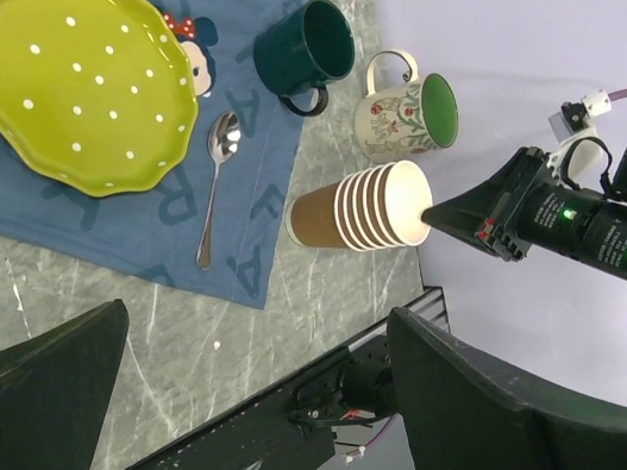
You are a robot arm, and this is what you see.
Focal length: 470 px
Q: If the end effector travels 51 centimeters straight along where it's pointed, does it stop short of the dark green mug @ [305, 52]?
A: no
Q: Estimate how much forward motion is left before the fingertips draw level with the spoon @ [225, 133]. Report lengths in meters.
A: 0.334 meters in the pointing direction.
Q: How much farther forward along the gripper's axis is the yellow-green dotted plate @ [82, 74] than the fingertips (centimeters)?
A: Something like 29.5 centimeters.
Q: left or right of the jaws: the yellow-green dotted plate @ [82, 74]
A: I'd say left.
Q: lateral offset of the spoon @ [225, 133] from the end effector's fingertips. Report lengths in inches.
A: About 1.9 inches to the left, I think.
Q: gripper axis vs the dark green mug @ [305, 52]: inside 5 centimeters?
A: no
